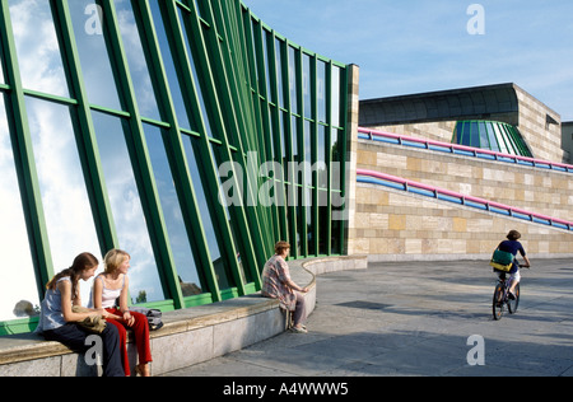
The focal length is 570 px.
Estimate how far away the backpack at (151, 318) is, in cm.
645.7
